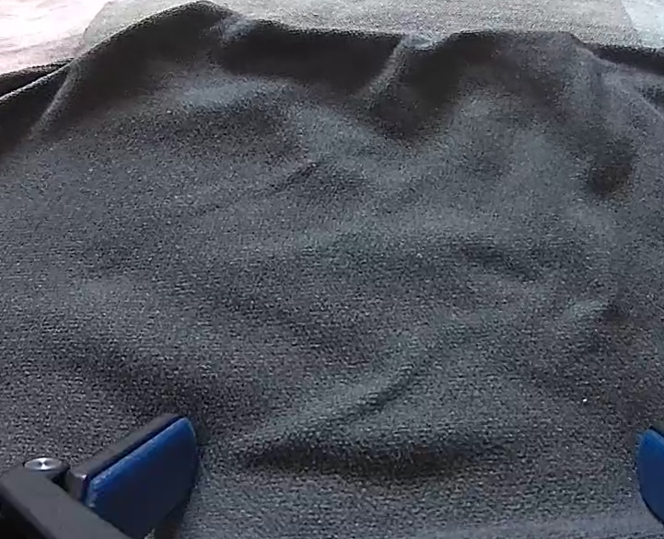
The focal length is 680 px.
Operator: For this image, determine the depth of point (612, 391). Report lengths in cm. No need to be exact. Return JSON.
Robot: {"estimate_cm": 15}
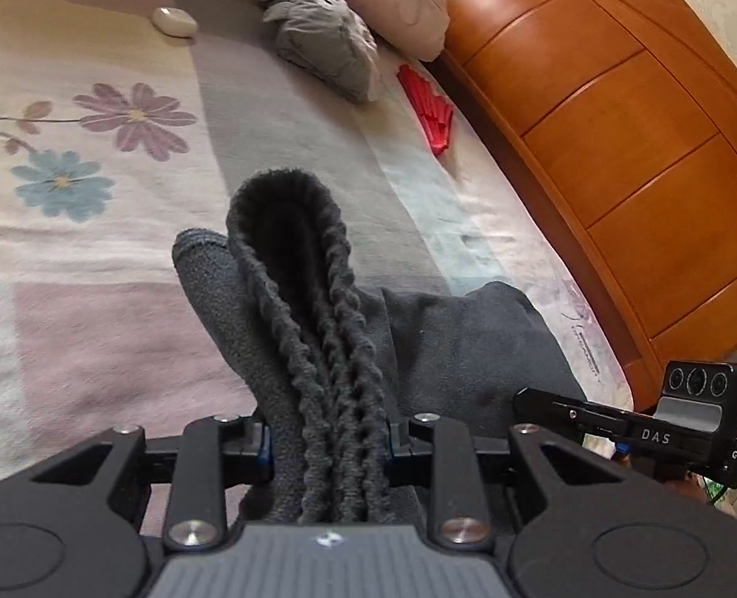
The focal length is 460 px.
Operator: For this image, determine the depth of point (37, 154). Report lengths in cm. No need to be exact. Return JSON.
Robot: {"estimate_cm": 24}
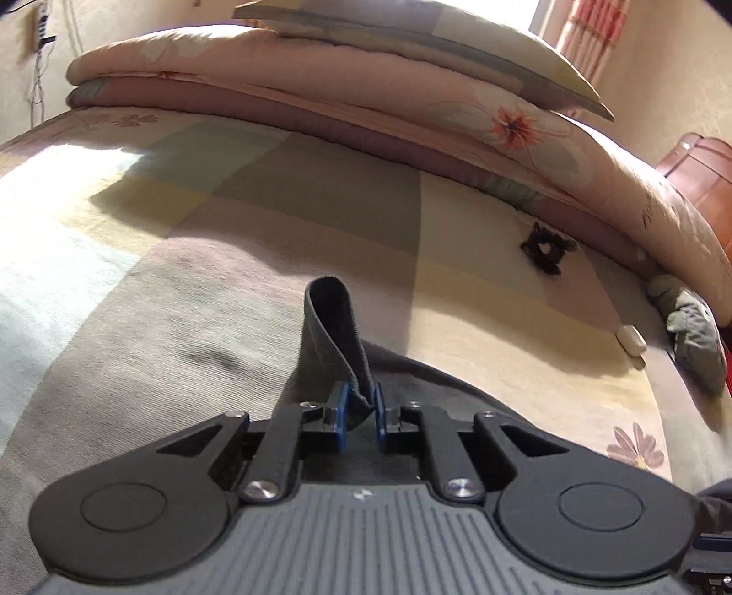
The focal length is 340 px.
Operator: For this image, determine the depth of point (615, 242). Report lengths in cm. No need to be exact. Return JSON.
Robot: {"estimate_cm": 55}
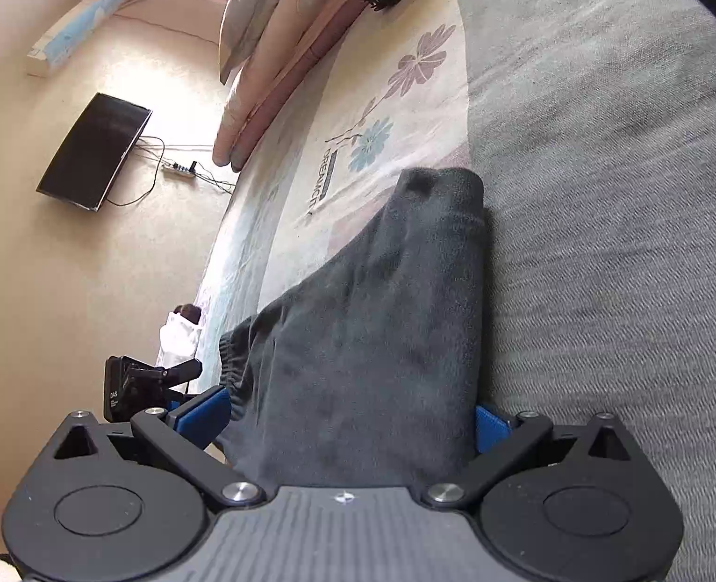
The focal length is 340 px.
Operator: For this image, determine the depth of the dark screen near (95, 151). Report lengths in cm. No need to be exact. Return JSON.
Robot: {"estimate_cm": 137}
